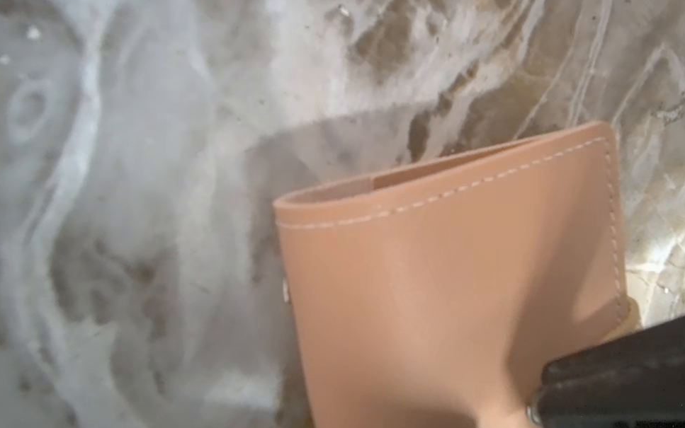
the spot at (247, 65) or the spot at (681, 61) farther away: spot at (681, 61)
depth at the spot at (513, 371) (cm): 9
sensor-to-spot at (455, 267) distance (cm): 8
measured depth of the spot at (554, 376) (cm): 9
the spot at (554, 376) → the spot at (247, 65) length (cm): 8
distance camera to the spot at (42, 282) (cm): 8
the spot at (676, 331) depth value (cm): 7
